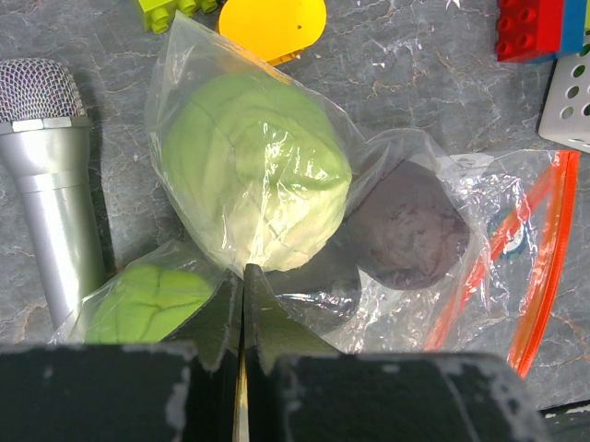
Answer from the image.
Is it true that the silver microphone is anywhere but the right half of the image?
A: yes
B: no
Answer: A
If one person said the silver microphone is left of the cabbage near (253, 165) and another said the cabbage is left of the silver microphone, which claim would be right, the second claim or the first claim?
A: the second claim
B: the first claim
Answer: B
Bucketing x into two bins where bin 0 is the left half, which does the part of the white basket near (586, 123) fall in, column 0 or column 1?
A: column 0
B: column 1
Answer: B
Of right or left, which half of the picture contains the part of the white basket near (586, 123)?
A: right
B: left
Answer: A
